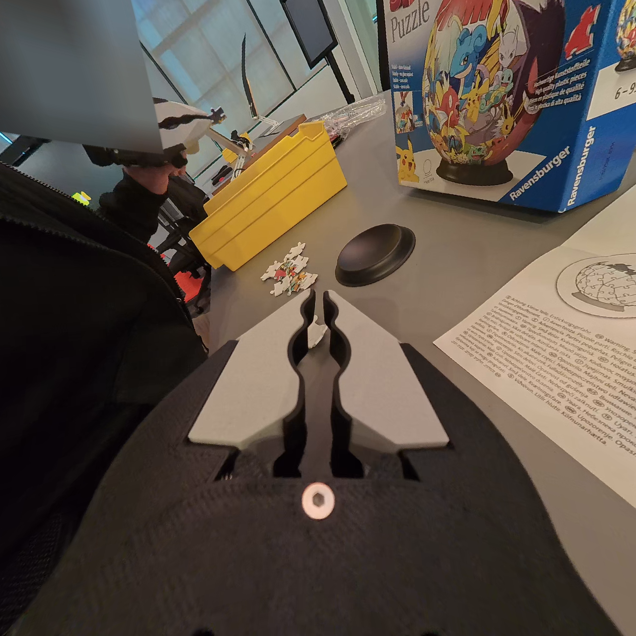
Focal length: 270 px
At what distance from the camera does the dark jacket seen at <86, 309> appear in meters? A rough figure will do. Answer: 0.23 metres
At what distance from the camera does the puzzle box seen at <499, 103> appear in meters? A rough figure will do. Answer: 0.18 metres
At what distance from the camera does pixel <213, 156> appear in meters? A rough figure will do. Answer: 4.32 metres
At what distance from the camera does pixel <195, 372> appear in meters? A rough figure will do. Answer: 0.08 metres
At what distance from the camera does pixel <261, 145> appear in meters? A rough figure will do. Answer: 1.86 metres
